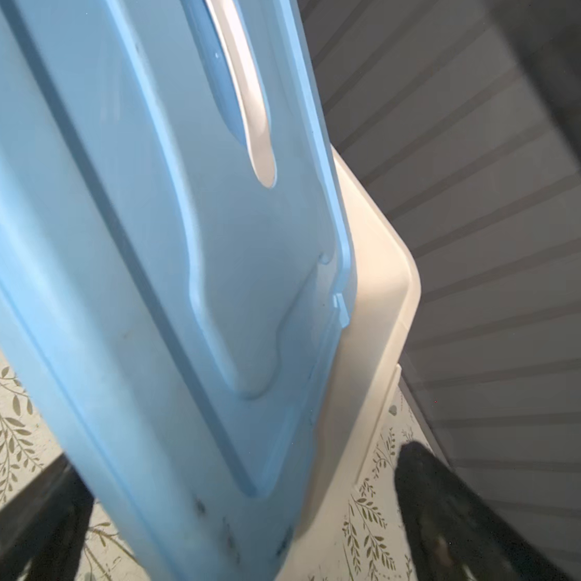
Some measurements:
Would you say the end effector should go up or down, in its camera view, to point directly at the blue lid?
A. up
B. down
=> A
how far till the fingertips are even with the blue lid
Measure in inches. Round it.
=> 1 inch
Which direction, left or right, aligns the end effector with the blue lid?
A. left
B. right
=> A
